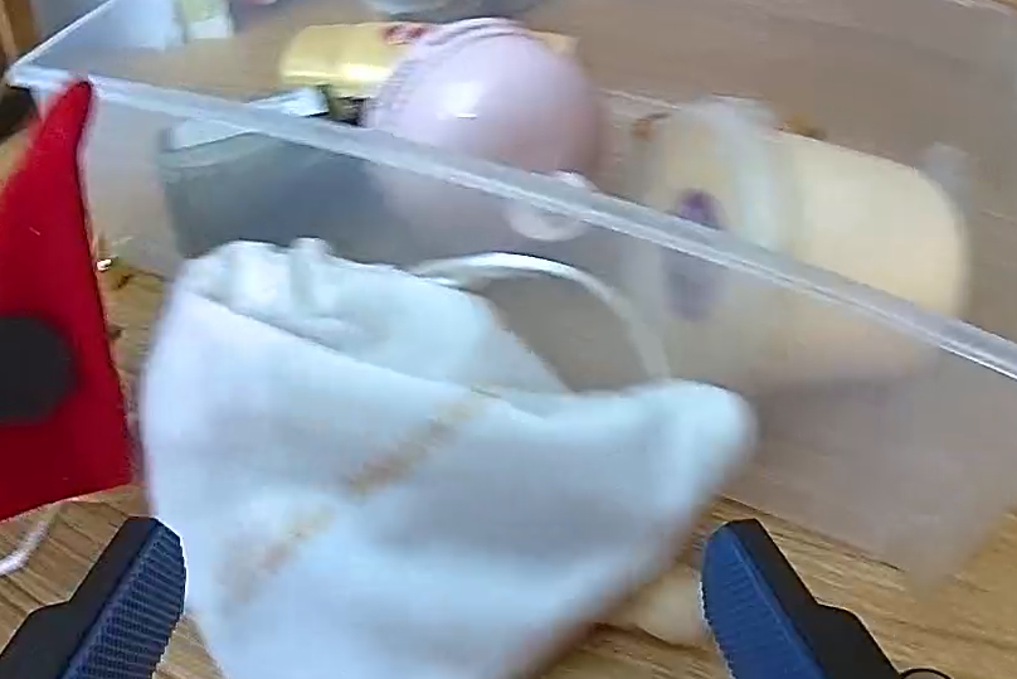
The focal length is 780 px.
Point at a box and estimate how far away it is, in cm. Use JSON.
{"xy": [908, 469], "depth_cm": 12.8}
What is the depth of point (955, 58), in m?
0.200
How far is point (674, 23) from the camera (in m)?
0.247
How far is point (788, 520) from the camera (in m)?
0.164
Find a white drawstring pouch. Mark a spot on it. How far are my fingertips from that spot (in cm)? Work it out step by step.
Where the fingertips would meet: at (446, 544), depth ~ 12.9 cm
White drawstring pouch: at (398, 514), depth ~ 13.0 cm
Ahead = object depth - fingertip depth = 13.0 - 12.9 = 0.1 cm
Right of the fingertips ~ -0.8 cm
Down from the fingertips ~ -0.5 cm
Distance = sqrt(ahead**2 + right**2 + down**2) = sqrt(0.1**2 + (-0.8)**2 + (-0.5)**2) = 0.9 cm
